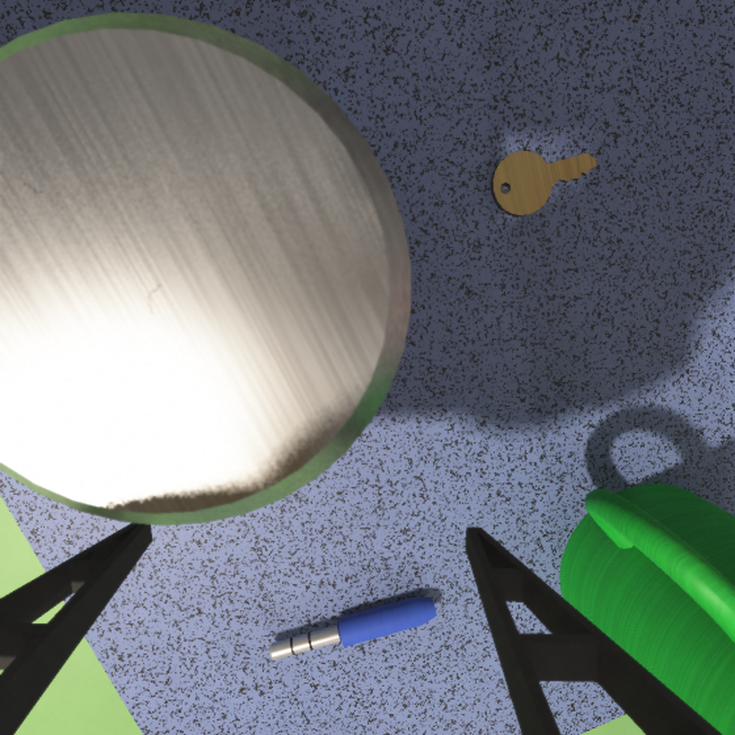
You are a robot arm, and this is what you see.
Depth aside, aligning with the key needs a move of 7.8 cm to the right and 10.0 cm up.
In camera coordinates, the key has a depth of 17.2 cm.
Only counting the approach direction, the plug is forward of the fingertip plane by 4.8 cm.
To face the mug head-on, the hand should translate 11.2 cm to the right and 3.9 cm down.
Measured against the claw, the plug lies right.
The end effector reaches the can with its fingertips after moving 0.9 cm to the left, 7.1 cm up and 4.4 cm back.
